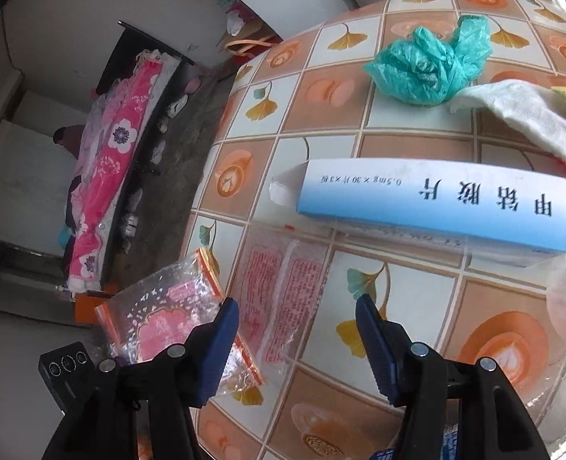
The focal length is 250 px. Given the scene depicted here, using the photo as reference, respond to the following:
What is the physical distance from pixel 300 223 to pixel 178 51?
7.102 feet

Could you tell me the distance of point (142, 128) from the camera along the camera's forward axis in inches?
60.43

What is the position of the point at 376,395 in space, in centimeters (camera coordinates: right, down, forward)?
(6.3, 11.3, 13.5)

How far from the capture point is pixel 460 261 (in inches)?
5.00

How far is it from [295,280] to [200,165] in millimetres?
1313

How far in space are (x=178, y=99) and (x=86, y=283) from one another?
5.535ft

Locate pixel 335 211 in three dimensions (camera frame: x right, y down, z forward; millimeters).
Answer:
(24, -9, 113)

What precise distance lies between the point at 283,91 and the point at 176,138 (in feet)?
5.80

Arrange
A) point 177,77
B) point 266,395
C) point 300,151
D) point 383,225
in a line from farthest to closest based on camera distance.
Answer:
point 177,77 > point 300,151 > point 266,395 > point 383,225

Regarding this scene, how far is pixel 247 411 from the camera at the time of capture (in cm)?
19.3

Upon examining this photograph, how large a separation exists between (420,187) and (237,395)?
0.24m

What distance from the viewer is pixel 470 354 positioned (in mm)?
106

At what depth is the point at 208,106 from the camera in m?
1.53

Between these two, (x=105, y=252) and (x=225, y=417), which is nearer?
(x=225, y=417)

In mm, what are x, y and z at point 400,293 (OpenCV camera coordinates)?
(77, 41, 147)

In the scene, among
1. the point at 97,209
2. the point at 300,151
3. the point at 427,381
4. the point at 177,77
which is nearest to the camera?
the point at 427,381

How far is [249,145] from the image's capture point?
283 millimetres

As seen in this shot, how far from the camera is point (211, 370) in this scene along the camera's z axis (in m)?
0.07

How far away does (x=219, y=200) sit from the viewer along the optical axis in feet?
0.95

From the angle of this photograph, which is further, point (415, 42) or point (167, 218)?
point (167, 218)

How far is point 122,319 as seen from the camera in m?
0.19

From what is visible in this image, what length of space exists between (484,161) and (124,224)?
7.447ft

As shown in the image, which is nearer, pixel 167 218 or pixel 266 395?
pixel 266 395
